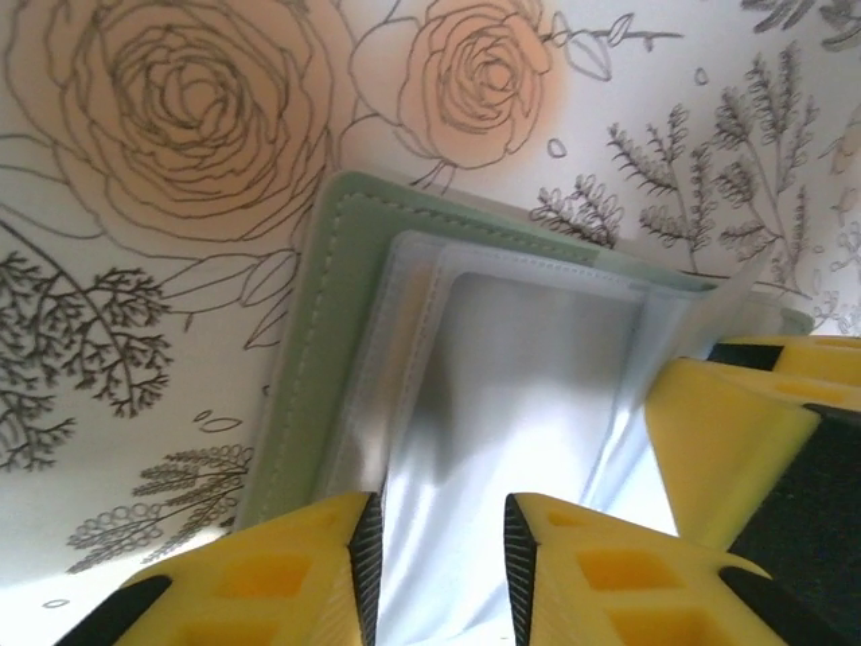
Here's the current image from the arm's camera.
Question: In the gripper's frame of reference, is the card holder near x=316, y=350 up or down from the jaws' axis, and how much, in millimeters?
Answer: 31 millimeters up

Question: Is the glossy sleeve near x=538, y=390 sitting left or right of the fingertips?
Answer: right

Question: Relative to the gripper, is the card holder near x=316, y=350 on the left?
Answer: yes

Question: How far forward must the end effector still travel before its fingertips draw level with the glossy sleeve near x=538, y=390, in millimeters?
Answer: roughly 20 millimeters

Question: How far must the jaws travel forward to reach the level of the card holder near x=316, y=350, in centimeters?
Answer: roughly 0.6 centimeters

